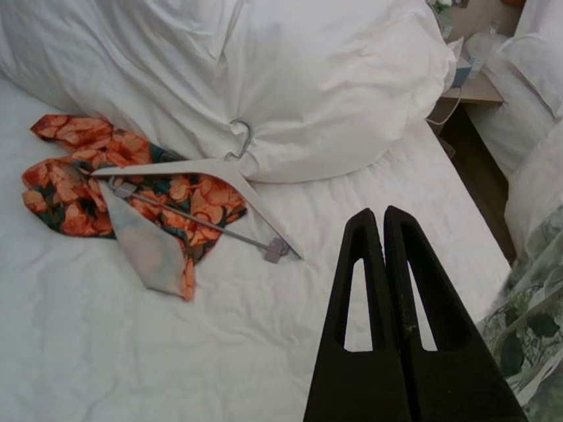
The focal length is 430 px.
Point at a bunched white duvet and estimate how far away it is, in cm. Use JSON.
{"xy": [250, 72], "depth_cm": 84.9}
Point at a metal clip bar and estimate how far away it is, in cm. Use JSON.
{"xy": [199, 219], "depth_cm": 85.9}
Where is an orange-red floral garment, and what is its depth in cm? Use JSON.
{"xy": [85, 178], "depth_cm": 81.6}
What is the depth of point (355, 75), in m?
0.93
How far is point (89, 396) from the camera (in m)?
0.62
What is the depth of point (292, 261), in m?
0.88
